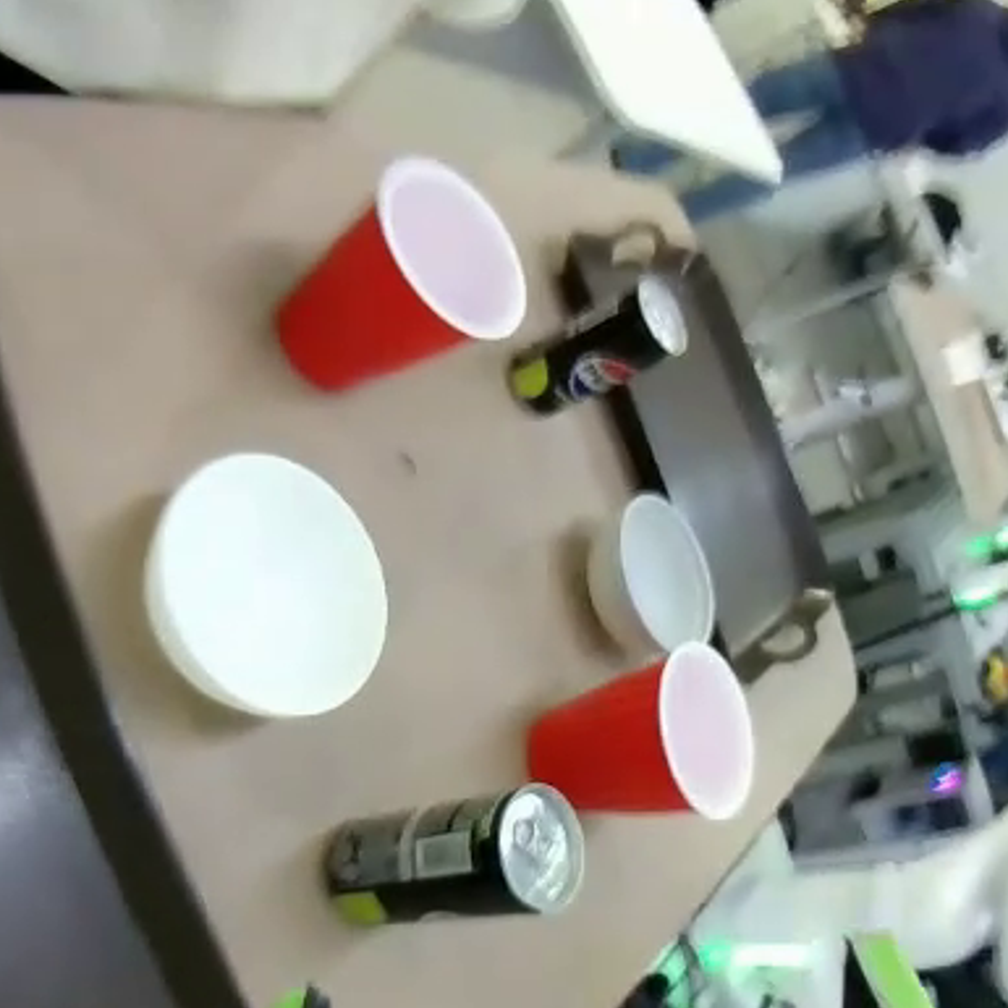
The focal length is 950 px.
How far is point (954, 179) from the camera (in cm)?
336.6
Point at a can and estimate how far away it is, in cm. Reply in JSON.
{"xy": [498, 852], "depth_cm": 37.5}
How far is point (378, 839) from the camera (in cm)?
42.6
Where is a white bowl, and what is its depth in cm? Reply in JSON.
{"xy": [265, 577], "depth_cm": 41.2}
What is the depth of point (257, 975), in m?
0.405
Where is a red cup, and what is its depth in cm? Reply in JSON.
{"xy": [352, 315], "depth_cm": 45.5}
